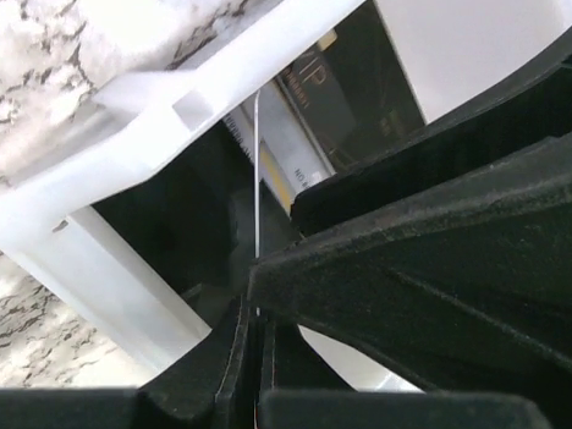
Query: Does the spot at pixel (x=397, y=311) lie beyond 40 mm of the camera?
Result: yes
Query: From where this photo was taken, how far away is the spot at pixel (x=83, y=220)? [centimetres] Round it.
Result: 13 cm
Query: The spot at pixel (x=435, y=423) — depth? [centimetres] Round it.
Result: 3 cm
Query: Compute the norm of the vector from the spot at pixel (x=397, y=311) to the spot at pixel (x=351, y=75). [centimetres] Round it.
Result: 13 cm
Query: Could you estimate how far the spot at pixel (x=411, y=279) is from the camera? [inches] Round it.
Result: 4 in
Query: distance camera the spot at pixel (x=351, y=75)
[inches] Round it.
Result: 8 in
